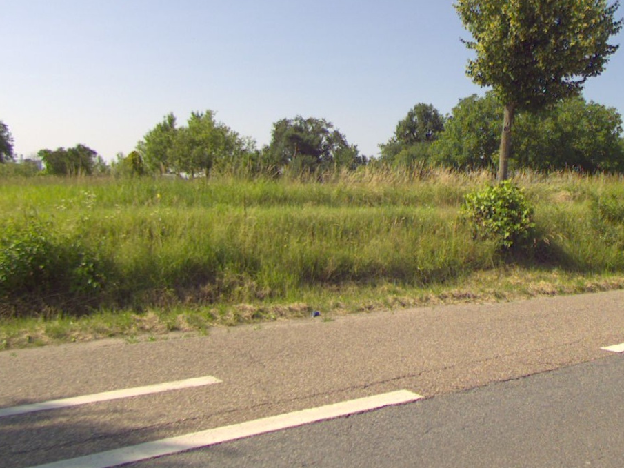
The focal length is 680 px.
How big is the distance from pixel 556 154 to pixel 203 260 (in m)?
66.4

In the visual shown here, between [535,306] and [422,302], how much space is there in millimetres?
1796

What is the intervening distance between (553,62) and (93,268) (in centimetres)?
959

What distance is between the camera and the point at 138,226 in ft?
37.6

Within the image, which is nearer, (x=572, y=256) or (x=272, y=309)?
(x=272, y=309)

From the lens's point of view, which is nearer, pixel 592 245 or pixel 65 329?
pixel 65 329

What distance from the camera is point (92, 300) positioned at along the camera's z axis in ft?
32.7

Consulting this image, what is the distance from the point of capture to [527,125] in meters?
64.3

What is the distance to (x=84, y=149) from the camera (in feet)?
195

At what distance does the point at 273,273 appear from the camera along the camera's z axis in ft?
37.3

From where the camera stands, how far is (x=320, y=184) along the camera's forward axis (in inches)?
779

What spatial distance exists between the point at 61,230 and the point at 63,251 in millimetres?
402

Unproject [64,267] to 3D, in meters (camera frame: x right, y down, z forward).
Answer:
(-3.49, 0.45, 10.20)

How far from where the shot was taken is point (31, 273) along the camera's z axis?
9.78 meters

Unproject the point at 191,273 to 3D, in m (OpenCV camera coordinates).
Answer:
(-1.86, 0.59, 11.02)

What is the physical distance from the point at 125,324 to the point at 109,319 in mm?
242

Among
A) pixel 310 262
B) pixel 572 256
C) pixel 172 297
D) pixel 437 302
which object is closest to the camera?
pixel 172 297

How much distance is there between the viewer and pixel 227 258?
11434mm

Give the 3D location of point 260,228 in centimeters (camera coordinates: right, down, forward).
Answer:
(-86, -10, 1218)

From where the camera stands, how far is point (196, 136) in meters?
48.3

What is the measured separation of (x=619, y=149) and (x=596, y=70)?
6861 centimetres

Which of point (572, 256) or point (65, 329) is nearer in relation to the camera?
point (65, 329)

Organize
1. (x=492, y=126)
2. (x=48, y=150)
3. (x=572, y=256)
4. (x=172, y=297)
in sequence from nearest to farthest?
1. (x=172, y=297)
2. (x=572, y=256)
3. (x=48, y=150)
4. (x=492, y=126)
